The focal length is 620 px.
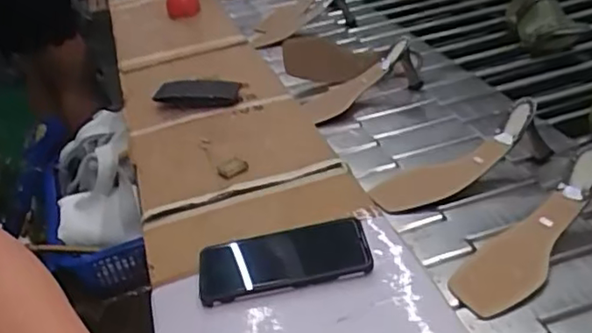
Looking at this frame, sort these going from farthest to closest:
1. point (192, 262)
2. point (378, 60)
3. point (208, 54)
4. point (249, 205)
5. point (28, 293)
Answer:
point (208, 54) → point (378, 60) → point (249, 205) → point (192, 262) → point (28, 293)

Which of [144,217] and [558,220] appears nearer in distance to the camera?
[558,220]

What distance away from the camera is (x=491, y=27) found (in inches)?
46.63

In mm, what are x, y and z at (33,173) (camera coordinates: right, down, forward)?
(-422, 11, 995)

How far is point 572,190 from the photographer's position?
65.3 cm

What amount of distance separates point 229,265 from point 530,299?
287 mm

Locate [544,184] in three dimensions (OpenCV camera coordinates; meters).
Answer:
(0.297, 0.021, 0.740)

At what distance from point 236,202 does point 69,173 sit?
0.509 metres

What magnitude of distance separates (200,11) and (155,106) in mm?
448

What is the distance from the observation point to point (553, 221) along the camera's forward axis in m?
0.639

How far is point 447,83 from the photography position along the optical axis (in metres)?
1.014

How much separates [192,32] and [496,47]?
0.612 m

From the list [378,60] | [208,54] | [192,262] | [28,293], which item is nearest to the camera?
[28,293]

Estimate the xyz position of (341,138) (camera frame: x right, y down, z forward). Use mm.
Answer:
(67, -42, 913)

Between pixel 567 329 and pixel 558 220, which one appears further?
pixel 558 220

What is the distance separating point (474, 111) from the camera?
3.008ft

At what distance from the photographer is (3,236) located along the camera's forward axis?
37.0cm

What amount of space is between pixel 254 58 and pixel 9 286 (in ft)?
2.622

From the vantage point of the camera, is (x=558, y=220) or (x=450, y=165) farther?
(x=450, y=165)

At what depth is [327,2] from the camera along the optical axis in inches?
53.35

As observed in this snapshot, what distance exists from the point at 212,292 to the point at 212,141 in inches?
13.65

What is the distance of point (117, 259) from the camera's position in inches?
37.40

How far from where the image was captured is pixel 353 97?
3.300ft
